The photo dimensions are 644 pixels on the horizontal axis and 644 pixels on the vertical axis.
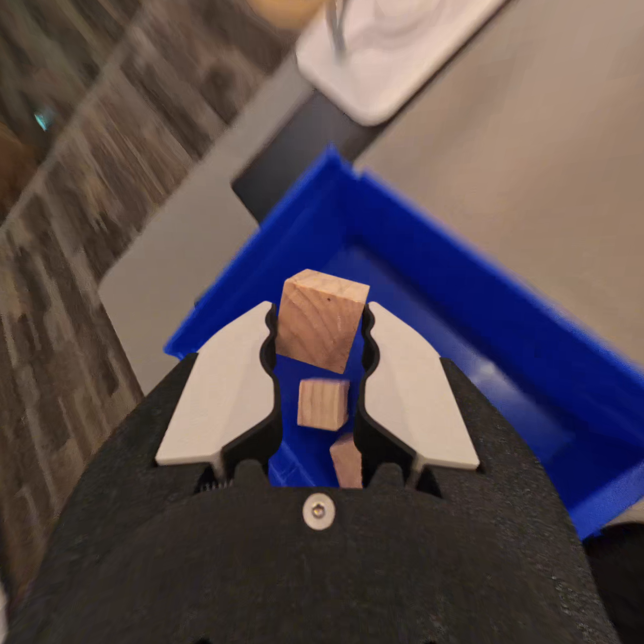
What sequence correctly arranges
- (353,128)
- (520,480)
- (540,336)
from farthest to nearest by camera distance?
(353,128) → (540,336) → (520,480)

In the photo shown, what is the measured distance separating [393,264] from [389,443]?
0.232 metres

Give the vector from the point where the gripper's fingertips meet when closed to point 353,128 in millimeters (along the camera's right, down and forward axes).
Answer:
(37, -211, 162)

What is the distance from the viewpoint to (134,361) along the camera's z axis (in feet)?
1.257

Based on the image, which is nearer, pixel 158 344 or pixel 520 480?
pixel 520 480

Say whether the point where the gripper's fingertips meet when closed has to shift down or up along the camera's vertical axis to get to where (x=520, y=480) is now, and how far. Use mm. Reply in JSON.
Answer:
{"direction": "down", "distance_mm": 42}

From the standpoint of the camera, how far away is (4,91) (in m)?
2.373

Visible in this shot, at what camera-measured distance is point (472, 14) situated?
269 mm

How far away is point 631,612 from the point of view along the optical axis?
6.99 inches

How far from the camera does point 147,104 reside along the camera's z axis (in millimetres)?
1613

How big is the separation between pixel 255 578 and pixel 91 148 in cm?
258.6

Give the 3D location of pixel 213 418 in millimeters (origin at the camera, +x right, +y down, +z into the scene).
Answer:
(-28, 25, 70)

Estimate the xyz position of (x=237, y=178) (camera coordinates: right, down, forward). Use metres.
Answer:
(-0.111, -0.189, 0.357)

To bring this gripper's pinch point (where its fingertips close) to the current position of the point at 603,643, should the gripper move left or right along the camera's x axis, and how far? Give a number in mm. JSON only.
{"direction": "right", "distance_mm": 42}

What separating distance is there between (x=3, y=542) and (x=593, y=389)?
2.785 metres

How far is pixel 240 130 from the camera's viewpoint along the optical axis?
36.5 cm

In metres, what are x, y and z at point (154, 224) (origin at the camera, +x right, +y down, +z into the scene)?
(-0.250, -0.145, 0.402)

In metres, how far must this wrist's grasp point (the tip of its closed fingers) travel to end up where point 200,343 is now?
0.158

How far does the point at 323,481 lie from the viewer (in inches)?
9.38

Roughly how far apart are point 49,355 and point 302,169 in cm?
217.5

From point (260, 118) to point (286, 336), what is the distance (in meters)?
0.357

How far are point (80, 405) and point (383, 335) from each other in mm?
2019

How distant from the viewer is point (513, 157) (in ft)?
0.814

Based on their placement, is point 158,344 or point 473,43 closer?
point 473,43

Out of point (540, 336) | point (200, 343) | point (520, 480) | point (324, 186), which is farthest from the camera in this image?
point (200, 343)

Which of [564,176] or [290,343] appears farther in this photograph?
[564,176]

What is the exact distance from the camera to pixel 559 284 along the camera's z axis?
0.226m
